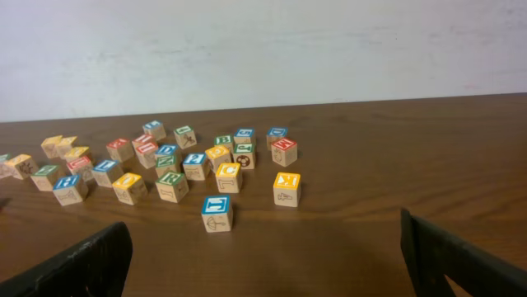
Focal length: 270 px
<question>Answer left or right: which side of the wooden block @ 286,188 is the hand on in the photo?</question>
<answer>left</answer>
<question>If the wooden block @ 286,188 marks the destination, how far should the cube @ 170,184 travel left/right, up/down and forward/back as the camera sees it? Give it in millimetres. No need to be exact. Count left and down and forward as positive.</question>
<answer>-151, 1, -27</answer>
